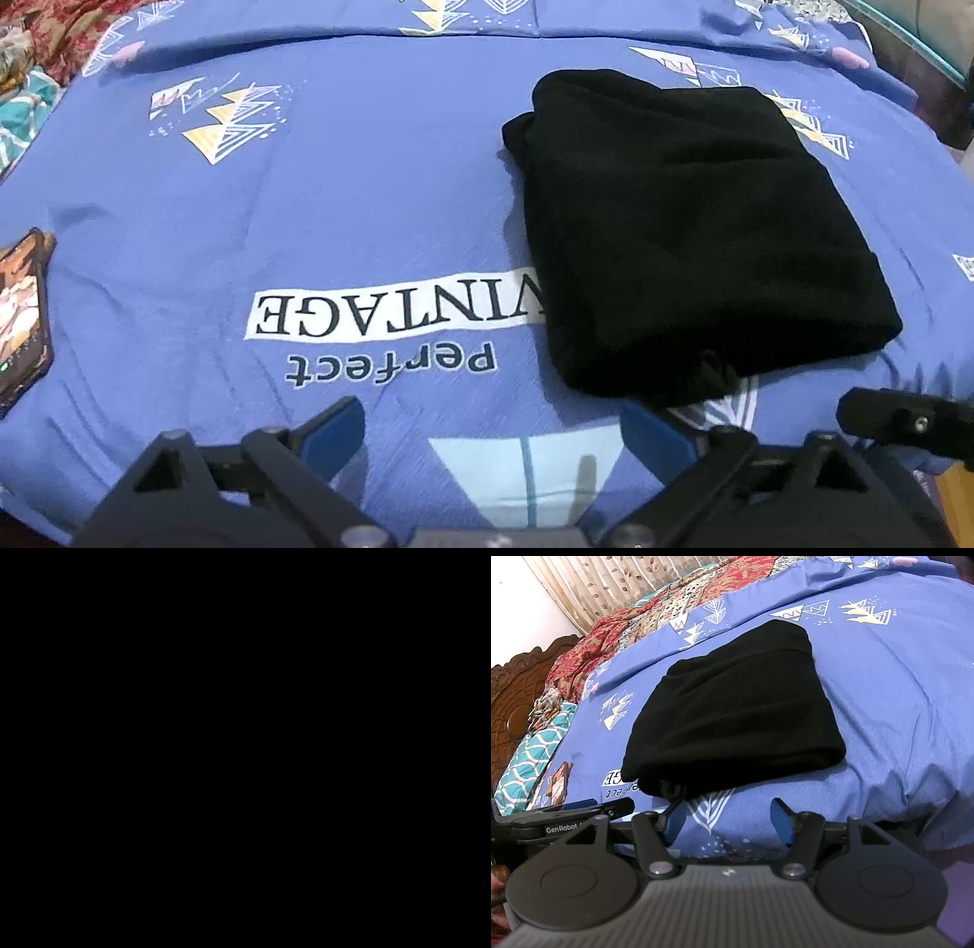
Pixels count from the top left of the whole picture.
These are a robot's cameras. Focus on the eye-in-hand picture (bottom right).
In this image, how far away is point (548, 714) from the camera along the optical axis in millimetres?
763

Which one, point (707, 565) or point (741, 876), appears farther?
point (707, 565)

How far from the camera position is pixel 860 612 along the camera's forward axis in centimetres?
30.6

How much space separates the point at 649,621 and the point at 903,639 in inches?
32.22

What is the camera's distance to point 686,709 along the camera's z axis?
0.228 meters

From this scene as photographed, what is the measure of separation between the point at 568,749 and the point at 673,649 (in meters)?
0.460

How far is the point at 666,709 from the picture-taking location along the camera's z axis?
0.800 feet

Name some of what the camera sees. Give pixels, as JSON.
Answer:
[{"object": "teal patterned pillow", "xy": [529, 752]}, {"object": "carved wooden headboard", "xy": [512, 700]}]

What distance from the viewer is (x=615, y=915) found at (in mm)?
35

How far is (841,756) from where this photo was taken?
0.168 metres

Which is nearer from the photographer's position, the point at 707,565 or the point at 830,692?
the point at 830,692

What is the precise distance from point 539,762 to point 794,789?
2.977 feet

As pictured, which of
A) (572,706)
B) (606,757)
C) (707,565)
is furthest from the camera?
(707,565)

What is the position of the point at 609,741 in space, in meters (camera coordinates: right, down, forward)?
(-0.261, -0.014, 0.448)

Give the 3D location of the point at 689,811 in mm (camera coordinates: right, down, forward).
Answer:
(-44, 68, 237)

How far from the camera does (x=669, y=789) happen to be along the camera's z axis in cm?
21.4

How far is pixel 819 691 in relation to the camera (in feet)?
0.620

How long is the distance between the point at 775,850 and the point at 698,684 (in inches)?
7.45
